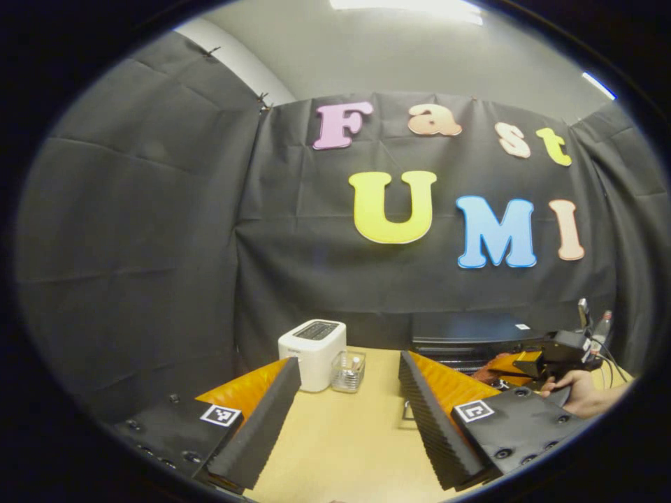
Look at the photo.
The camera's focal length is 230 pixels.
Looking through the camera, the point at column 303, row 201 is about 95.7 cm away.
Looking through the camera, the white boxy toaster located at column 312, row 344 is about 50.2 cm away.
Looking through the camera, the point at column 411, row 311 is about 79.6 cm away.
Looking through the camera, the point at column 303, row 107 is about 108.8 cm away.
